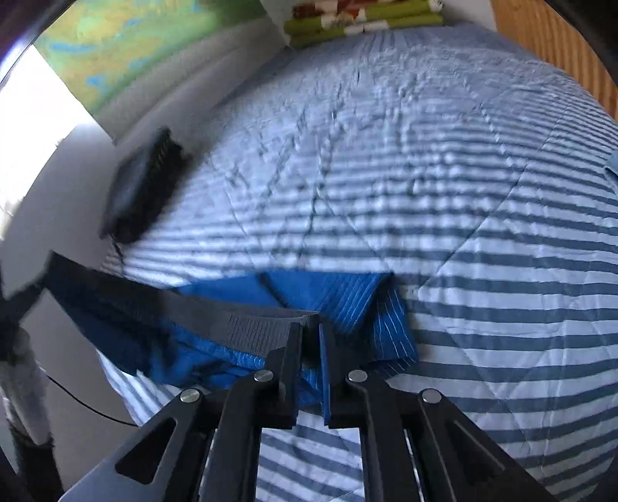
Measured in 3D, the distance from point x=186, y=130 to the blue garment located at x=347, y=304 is 98.7 centimeters.
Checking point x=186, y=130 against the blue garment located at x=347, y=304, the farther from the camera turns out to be point x=186, y=130.
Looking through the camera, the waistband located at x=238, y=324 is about 16.8 centimeters away.
